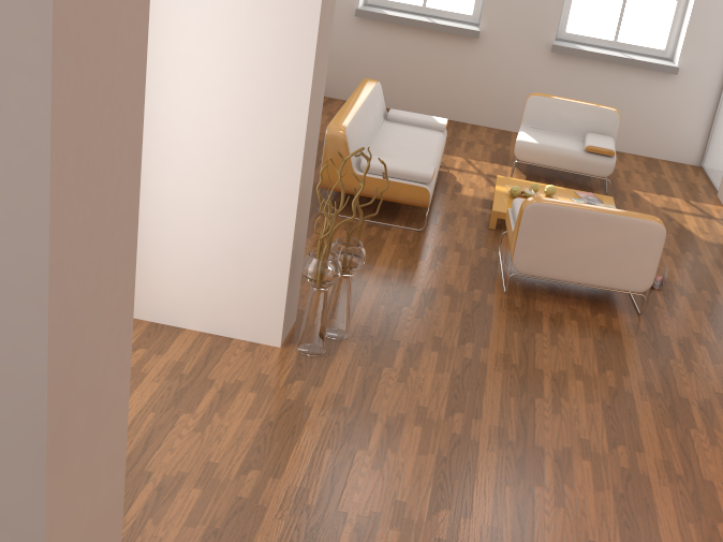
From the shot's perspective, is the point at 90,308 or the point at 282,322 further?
the point at 282,322

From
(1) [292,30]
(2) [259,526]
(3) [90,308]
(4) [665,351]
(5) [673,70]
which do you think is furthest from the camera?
(5) [673,70]

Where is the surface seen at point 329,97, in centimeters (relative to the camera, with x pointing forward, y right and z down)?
(1056, -35, -192)

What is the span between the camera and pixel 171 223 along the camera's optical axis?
15.9ft

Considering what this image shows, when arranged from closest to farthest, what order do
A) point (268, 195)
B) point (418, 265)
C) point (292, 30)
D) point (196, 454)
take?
point (196, 454)
point (292, 30)
point (268, 195)
point (418, 265)

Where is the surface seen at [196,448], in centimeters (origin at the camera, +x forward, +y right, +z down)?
(407, -70, 75)

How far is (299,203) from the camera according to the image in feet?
15.6

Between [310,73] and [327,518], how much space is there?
6.64 feet

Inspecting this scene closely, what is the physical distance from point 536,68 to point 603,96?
0.77 m

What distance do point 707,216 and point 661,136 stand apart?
194cm

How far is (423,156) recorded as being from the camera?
7.51 metres

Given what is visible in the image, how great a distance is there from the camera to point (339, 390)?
15.4ft

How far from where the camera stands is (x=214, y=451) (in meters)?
4.07

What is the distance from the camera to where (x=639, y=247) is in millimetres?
5851

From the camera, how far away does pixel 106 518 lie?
2756 millimetres

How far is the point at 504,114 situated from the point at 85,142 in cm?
859

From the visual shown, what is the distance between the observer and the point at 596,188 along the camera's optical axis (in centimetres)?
873

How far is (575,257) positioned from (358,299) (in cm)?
140

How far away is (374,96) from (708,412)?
14.0 ft

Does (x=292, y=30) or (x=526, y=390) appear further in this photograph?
(x=526, y=390)

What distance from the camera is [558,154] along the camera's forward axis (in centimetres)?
848

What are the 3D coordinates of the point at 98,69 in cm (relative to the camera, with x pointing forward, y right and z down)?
(211, -57, -44)

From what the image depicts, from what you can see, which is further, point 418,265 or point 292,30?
point 418,265
